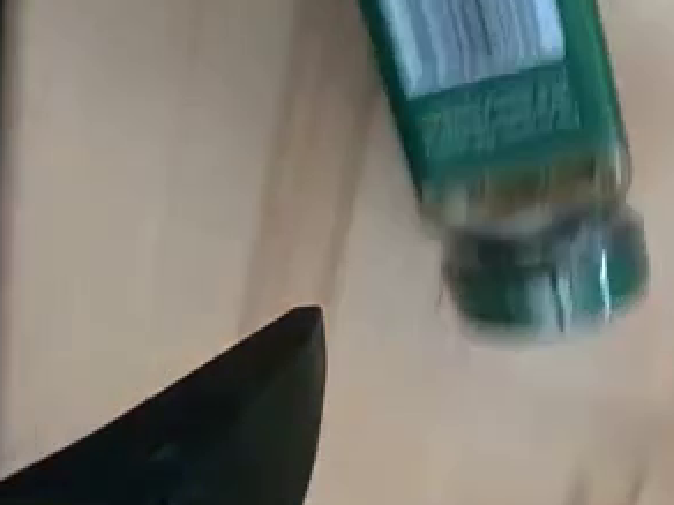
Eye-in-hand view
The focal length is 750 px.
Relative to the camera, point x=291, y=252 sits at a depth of 20.2 cm.
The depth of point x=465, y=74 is 13.2 cm.
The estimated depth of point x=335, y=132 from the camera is 18.7 cm.
